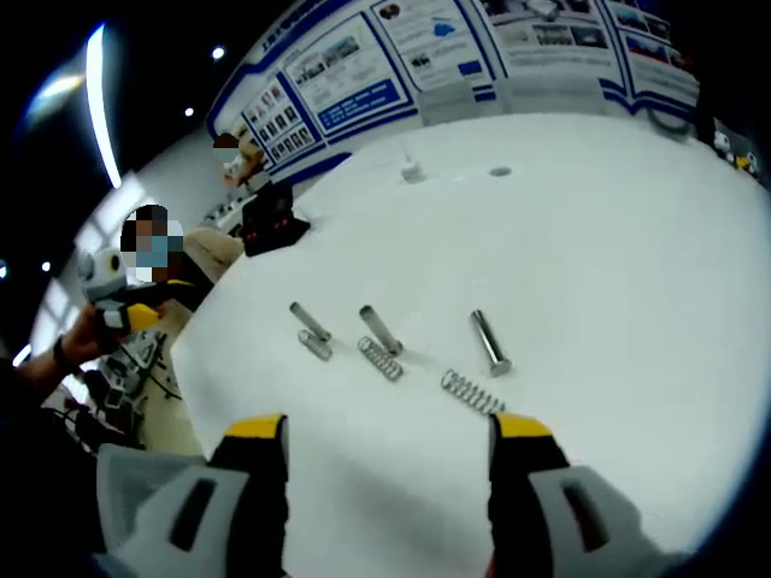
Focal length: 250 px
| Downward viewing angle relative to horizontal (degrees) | 39 |
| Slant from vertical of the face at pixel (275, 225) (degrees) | 36 |
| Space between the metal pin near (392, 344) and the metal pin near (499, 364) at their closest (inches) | 2.5 |
